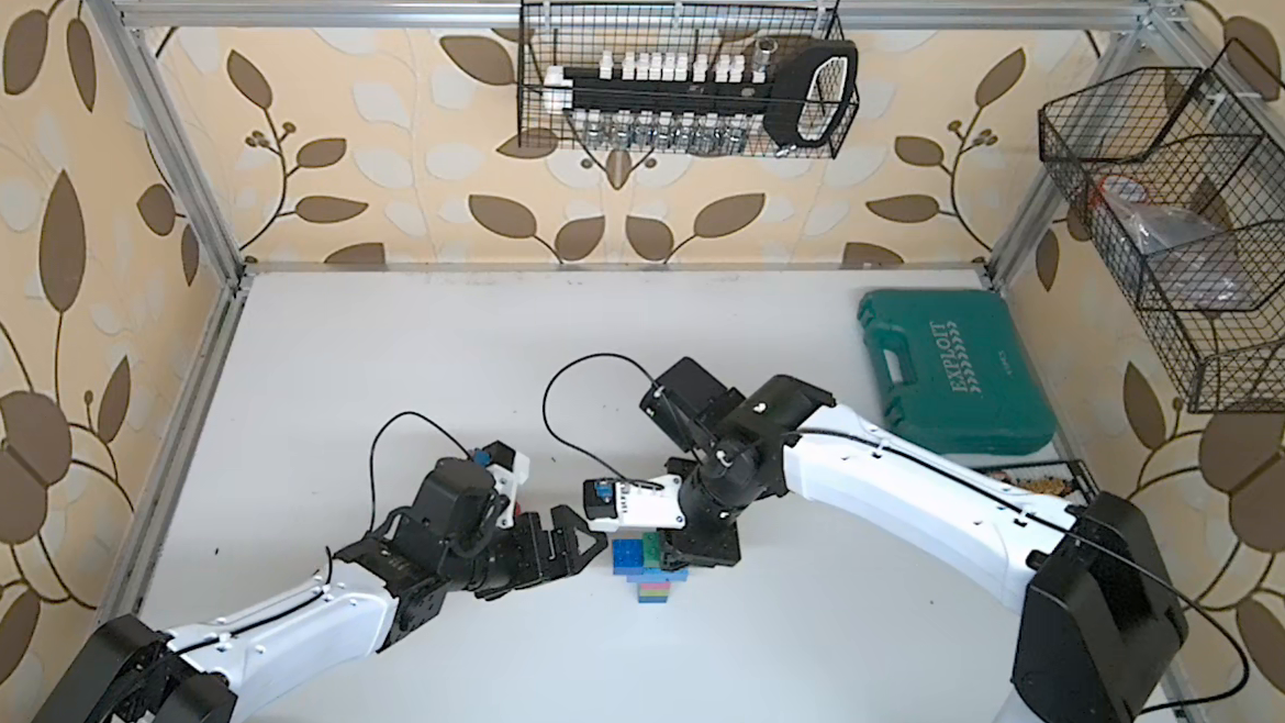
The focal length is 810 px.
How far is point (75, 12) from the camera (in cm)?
90.9
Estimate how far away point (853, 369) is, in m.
1.110
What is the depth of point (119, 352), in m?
1.000
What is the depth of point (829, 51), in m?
0.815
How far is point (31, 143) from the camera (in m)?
0.832
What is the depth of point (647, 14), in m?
0.926
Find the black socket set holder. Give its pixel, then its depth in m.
(791, 92), 0.849 m
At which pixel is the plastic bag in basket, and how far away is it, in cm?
(1193, 258), 71.3 cm
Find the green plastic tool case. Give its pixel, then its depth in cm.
(957, 371), 103.7 cm
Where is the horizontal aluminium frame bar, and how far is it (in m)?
(490, 9), 0.924 m
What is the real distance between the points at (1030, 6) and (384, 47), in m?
0.759
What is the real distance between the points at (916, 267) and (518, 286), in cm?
60.7
